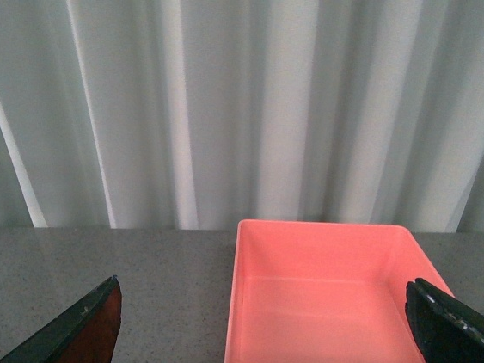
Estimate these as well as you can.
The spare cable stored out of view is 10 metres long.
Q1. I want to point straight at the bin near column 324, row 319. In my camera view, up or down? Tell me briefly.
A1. Direction: down.

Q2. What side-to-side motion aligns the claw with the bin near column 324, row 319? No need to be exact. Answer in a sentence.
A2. It's 0.12 m right.

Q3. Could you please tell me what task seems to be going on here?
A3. Unclear, perhaps reaching toward an empty bin

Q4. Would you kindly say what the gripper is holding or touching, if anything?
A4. The gripper does not appear to be holding or touching anything.

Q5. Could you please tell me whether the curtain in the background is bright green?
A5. No, the curtain is grey.

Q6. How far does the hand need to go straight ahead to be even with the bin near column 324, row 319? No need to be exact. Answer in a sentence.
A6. The bin near column 324, row 319 is 0.26 m ahead.

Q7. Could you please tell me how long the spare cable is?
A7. 10 metres

